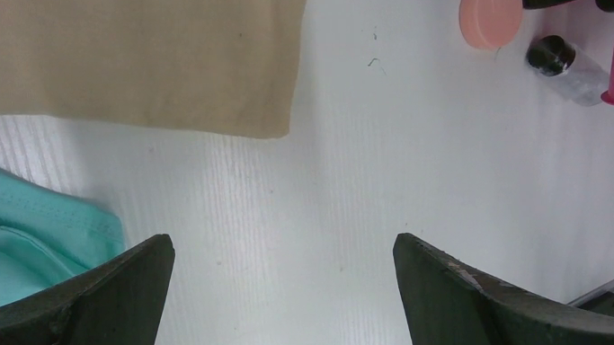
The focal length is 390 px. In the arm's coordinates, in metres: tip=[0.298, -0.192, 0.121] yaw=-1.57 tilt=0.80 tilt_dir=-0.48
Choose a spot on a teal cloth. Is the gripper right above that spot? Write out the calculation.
Teal cloth: pixel (2, 236)
Spot straight below the gripper: (209, 192)
Gap right in the picture ~ -0.110 m
Gap up in the picture ~ -0.012 m
Picture right, in the arm's axes = (cos(yaw), sin(yaw)) = (cos(-1.57), sin(-1.57)) = (0.001, -1.000)
Picture up, in the arm's axes = (-sin(yaw), cos(yaw)) = (1.000, 0.001)
Move = gap right * picture right + gap up * picture up = -0.110 * (0.001, -1.000) + (-0.012) * (1.000, 0.001) = (-0.012, 0.110) m
New position = tip + move = (0.298, -0.192) + (-0.012, 0.110) = (0.286, -0.082) m
Length of the move = sqrt((-0.012)**2 + 0.110**2) = 0.111 m
Lined up (within 0.02 m)? 0.111 >= 0.02, so no
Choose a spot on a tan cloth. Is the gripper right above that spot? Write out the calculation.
Tan cloth: pixel (161, 51)
Spot straight below the gripper: (209, 192)
Gap right in the picture ~ -0.027 m
Gap up in the picture ~ 0.081 m
Picture right, in the arm's axes = (cos(yaw), sin(yaw)) = (cos(-1.57), sin(-1.57)) = (0.001, -1.000)
Picture up, in the arm's axes = (-sin(yaw), cos(yaw)) = (1.000, 0.001)
Move = gap right * picture right + gap up * picture up = -0.027 * (0.001, -1.000) + 0.081 * (1.000, 0.001) = (0.081, 0.027) m
New position = tip + move = (0.298, -0.192) + (0.081, 0.027) = (0.379, -0.165) m
Length of the move = sqrt(0.081**2 + 0.027**2) = 0.085 m
Lined up (within 0.02 m)? 0.085 >= 0.02, so no
